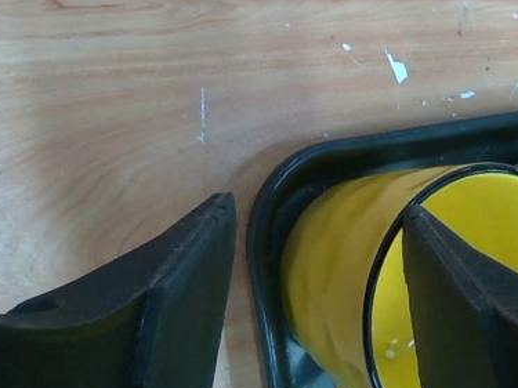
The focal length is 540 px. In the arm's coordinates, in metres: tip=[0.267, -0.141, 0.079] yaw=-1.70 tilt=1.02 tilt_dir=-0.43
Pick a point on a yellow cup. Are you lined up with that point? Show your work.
Yellow cup: at (339, 274)
Going straight down, the gripper lands at: (253, 206)
Error right in the picture ≈ 0.013 m
Error up in the picture ≈ -0.018 m
Picture right, in the arm's axes = (cos(yaw), sin(yaw)) = (cos(-1.70), sin(-1.70)) = (-0.129, -0.992)
Picture up, in the arm's axes = (-sin(yaw), cos(yaw)) = (0.992, -0.129)
Move = error right * picture right + error up * picture up = 0.013 * (-0.129, -0.992) + (-0.018) * (0.992, -0.129) = (-0.020, -0.011) m
Goal = tip + move = (0.267, -0.141) + (-0.020, -0.011) = (0.247, -0.152) m
Distance to move = sqrt((-0.020)^2 + (-0.011)^2) = 0.023 m
Lined up (within 0.02 m)? 0.023 >= 0.02, so no
